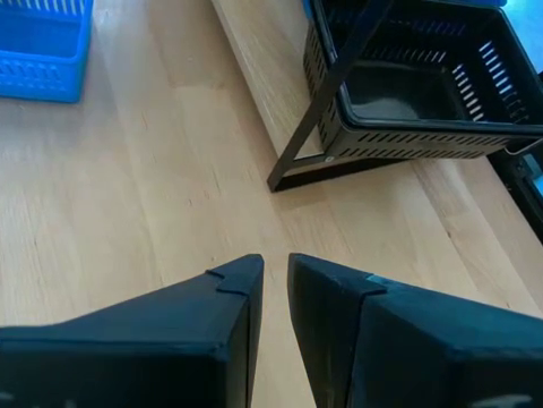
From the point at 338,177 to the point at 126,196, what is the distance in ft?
0.588

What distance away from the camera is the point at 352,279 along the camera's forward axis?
0.072 meters

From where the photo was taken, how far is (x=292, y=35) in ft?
1.073

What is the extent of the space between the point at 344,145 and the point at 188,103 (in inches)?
6.07

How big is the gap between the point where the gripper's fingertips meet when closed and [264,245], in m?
0.174

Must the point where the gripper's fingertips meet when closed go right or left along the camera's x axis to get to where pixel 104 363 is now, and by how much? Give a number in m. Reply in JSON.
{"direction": "left", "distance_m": 0.017}

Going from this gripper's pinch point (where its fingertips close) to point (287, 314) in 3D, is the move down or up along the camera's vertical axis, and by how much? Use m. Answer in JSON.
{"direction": "down", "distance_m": 0.059}

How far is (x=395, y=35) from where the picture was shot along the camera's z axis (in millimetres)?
303

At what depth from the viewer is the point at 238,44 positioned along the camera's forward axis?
1.013ft

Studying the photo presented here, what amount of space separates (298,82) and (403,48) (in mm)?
93

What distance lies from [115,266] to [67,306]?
0.126 ft

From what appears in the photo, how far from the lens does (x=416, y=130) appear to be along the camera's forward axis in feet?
0.734

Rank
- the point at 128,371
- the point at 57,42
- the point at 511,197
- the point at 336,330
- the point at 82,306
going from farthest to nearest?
the point at 511,197 → the point at 57,42 → the point at 82,306 → the point at 336,330 → the point at 128,371

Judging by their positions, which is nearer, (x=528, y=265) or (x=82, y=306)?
(x=82, y=306)

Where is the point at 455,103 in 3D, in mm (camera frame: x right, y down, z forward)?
(151, -83, 314)

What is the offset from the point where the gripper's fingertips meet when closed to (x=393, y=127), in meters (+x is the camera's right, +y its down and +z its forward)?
(0.068, -0.065, 0.108)

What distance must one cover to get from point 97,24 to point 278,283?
295mm

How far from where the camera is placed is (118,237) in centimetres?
25.4

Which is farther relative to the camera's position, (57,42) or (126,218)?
(57,42)

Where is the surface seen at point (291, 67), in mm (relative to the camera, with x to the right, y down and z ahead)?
(16, -113, 308)

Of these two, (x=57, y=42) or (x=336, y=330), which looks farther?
(x=57, y=42)

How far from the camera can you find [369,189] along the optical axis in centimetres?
33.1

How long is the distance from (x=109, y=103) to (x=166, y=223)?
0.120 meters

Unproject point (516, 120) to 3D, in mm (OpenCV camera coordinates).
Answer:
(170, -58, 267)

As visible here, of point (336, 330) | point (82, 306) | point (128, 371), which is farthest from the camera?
point (82, 306)

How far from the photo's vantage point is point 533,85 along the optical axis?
0.259 meters

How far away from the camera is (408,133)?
0.742ft
